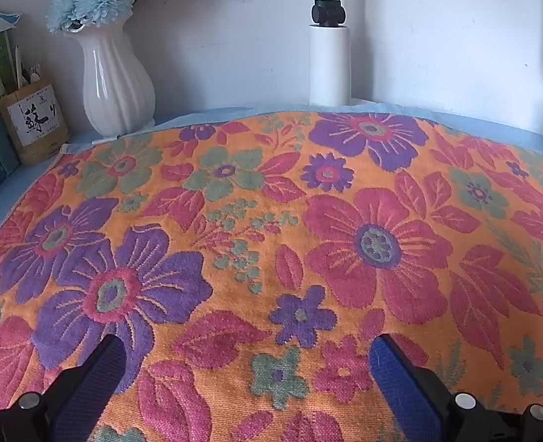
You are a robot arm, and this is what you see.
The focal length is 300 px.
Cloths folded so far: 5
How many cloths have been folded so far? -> 5 cloths have been folded so far.
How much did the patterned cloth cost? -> I can't tell from the photo what the cloth cost.
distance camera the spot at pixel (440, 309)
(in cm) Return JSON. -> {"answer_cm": 14.1}
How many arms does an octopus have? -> An octopus has eight arms.
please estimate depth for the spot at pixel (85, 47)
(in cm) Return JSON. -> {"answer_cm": 27.0}
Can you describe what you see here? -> A brightly patterned floral cloth is spread over a surface, with two dark gripper fingers reaching in from the bottom edge. Behind it, a white vase with pale blue flowers stands near a small brown container holding pens or similar items. A white cylinder with a black top stands against a pale wall.
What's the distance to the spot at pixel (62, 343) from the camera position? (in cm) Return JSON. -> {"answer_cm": 13.0}
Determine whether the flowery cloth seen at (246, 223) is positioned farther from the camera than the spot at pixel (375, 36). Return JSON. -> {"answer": false}
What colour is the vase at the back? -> The vase is white.
